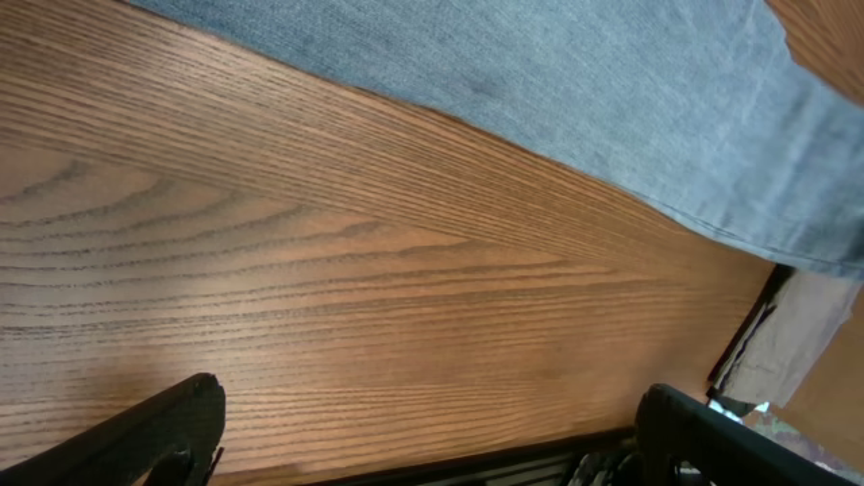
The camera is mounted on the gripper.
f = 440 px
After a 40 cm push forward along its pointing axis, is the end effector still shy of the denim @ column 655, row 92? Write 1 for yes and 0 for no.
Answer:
0
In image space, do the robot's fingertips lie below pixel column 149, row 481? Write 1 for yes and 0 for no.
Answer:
0
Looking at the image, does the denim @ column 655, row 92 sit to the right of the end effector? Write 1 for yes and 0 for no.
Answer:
1
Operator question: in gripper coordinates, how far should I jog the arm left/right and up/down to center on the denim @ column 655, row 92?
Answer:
right by 16.9 cm; up by 3.0 cm
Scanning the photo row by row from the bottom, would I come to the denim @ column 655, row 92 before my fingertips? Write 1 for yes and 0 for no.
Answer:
0
